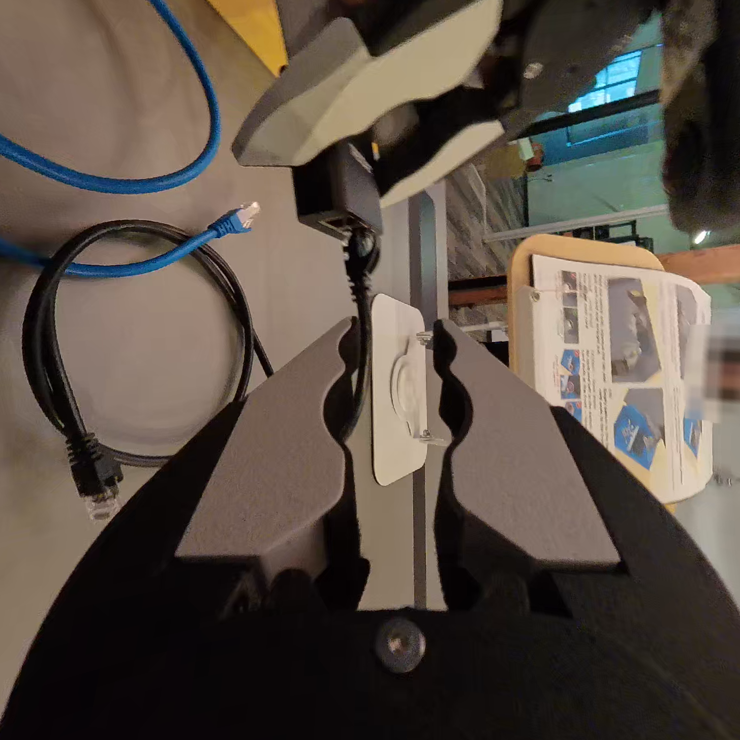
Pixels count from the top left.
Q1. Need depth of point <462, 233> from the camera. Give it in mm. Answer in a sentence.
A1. Point <462, 233> appears at a camera distance of 3450mm.

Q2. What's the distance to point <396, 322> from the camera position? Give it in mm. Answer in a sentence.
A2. Point <396, 322> sits 524mm from the camera.

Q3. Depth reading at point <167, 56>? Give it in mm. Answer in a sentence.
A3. The distance between the lens and point <167, 56> is 253mm.

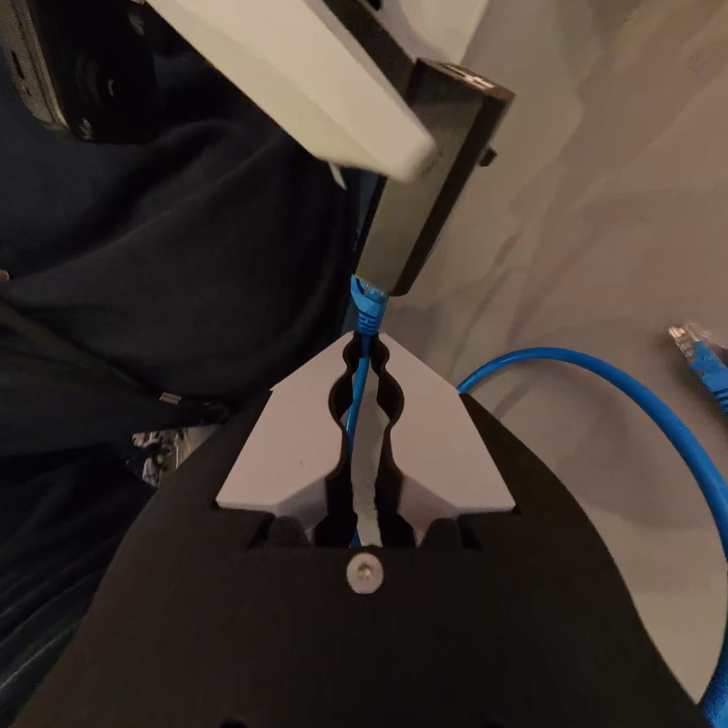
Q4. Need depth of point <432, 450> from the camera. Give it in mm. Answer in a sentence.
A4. Point <432, 450> appears at a camera distance of 76mm.

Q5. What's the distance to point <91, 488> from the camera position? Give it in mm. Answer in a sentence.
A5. Point <91, 488> sits 270mm from the camera.

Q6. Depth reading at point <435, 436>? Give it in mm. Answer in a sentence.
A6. The distance between the lens and point <435, 436> is 80mm.

